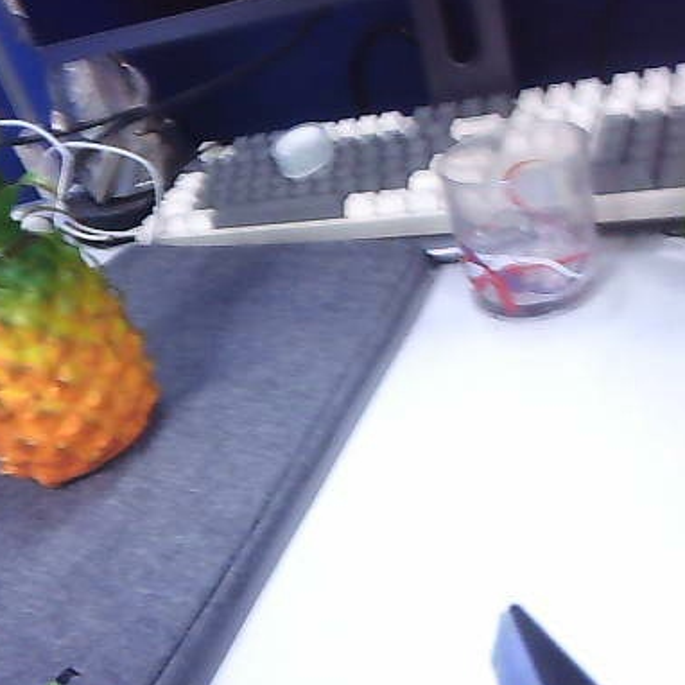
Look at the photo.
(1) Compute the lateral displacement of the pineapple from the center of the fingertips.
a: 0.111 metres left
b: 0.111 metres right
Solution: a
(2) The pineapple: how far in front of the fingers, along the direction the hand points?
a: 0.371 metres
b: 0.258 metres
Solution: b
